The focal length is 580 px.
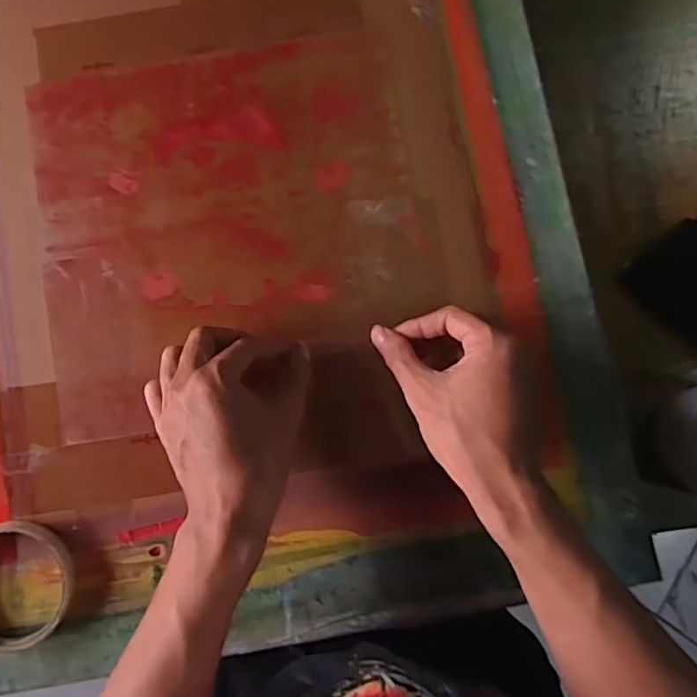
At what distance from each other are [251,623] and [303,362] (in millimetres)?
192

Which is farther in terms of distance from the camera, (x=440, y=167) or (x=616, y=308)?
(x=616, y=308)

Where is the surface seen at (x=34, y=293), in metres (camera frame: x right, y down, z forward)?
(-0.240, -0.043, 0.412)

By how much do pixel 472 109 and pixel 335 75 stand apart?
0.110 m

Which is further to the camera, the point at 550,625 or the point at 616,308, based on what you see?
the point at 616,308

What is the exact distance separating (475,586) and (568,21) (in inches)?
19.80

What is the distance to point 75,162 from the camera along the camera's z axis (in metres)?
0.425

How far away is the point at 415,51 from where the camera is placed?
1.482ft

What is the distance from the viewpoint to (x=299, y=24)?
0.449 meters

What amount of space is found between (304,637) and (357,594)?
48mm

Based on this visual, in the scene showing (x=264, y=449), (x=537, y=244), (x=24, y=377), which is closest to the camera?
(x=264, y=449)

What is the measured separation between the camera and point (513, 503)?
1.159 feet

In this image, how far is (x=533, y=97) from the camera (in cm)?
46.3

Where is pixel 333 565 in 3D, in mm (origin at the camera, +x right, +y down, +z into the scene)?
(-15, 154, 430)

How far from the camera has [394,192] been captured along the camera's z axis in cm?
44.7

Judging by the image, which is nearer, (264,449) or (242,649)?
(264,449)

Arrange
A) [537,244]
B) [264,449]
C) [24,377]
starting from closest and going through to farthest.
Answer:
[264,449], [24,377], [537,244]

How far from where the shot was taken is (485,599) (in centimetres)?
44.8

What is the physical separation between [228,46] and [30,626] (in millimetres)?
466

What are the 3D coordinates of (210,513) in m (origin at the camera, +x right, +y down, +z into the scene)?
(-0.084, 0.096, 0.341)

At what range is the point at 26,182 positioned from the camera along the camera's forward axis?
0.420 meters

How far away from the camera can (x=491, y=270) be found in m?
0.453

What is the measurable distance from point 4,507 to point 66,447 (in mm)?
62
